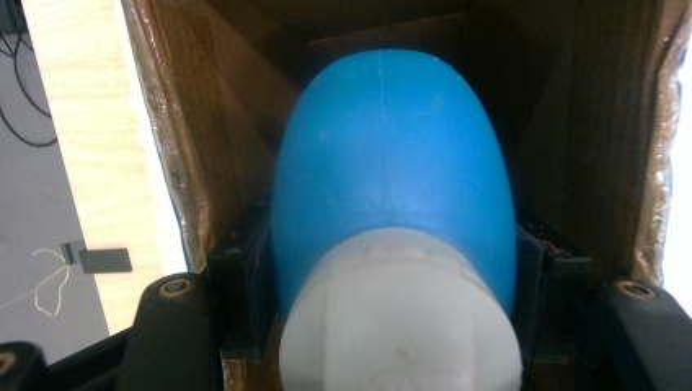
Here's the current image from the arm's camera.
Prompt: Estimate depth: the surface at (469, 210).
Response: That's 0.070 m.

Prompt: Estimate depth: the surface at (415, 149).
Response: That's 0.070 m.

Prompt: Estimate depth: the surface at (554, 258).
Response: That's 0.069 m.

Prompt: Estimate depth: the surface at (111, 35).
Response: That's 0.257 m.

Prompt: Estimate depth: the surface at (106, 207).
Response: That's 0.295 m.

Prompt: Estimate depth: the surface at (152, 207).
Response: That's 0.288 m.

